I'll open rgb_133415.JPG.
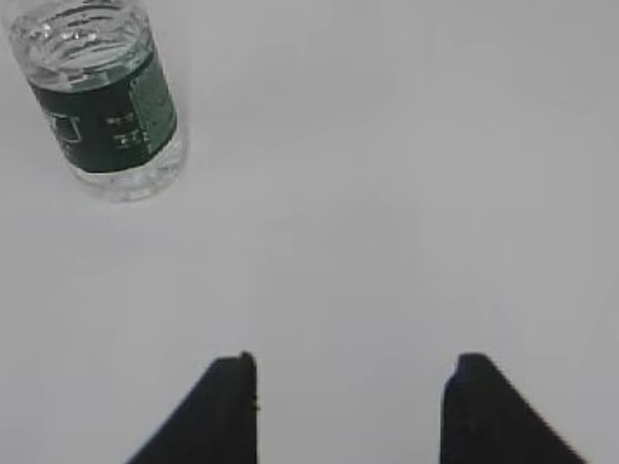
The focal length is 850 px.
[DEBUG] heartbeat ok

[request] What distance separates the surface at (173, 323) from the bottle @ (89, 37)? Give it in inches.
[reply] 5.2
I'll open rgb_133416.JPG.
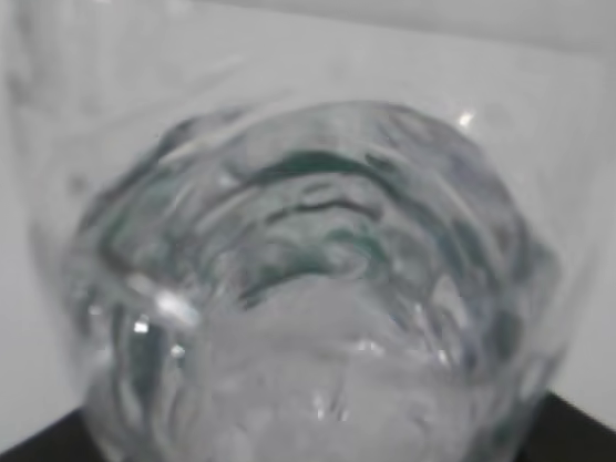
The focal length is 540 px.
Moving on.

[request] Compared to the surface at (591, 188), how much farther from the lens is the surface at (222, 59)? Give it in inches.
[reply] 4.4
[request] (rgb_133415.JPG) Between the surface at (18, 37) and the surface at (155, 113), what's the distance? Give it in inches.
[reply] 2.8
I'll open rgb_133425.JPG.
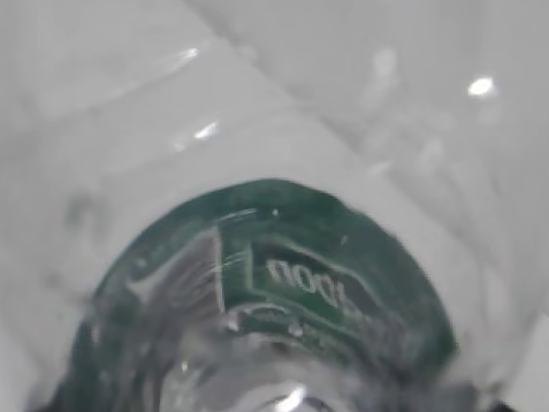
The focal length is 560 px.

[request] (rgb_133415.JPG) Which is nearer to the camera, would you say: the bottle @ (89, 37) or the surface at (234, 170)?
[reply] bottle @ (89, 37)
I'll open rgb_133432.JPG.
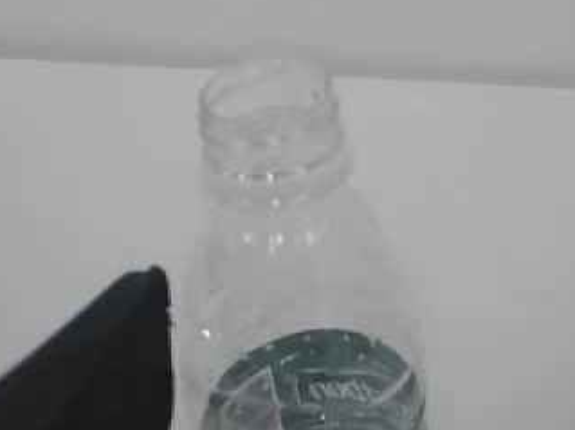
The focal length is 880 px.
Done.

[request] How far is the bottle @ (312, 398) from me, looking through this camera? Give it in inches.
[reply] 8.2
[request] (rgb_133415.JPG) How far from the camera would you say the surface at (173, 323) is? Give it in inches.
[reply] 15.4
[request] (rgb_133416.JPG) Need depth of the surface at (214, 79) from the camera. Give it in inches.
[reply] 15.0
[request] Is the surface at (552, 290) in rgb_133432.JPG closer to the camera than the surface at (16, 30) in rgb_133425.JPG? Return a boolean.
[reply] True
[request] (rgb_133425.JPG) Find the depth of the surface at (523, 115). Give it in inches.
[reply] 17.9
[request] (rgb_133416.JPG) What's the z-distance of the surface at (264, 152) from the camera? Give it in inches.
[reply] 12.4
